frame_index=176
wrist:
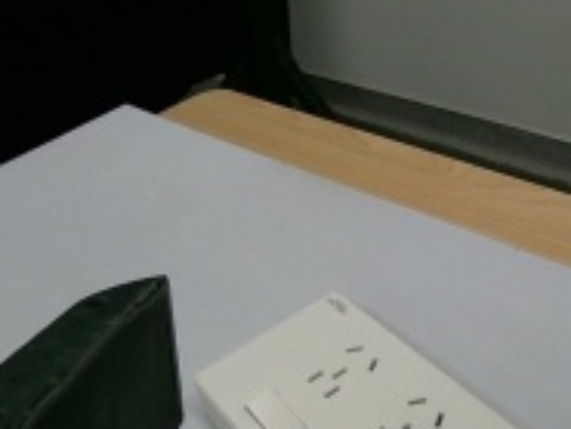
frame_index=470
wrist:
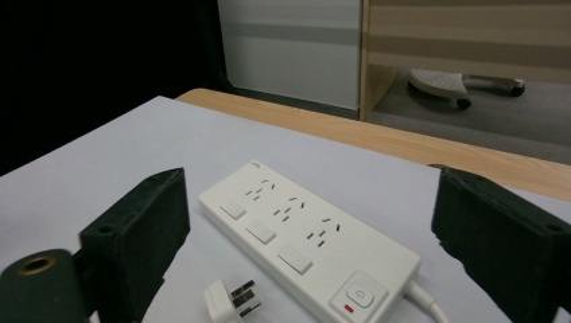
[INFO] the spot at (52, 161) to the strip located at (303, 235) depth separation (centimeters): 20.1
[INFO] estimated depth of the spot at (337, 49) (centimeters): 147.2
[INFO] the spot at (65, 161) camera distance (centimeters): 46.0
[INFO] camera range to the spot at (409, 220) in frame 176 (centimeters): 43.3
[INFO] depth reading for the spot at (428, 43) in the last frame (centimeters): 127.3
